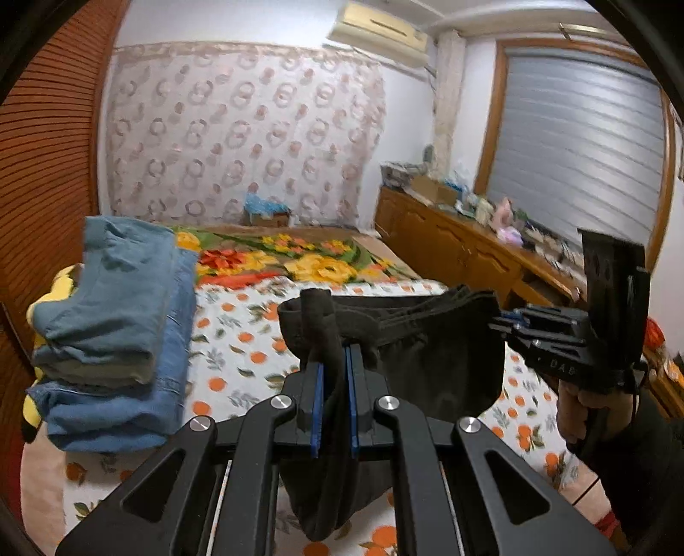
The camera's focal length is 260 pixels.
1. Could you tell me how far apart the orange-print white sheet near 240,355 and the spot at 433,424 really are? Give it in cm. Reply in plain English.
Around 27.8 cm.
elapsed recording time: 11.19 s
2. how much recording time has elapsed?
11.19 seconds of recording time have elapsed.
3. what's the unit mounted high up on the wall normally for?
cooling the room
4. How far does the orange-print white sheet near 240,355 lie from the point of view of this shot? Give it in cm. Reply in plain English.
That's 30.2 cm.
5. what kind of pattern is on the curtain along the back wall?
it has rows of ring-like circles and smaller blobs on a pale background.
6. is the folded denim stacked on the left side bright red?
no, the folded denim on the left is blue.
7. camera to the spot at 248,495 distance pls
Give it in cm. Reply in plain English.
That's 4.1 cm.
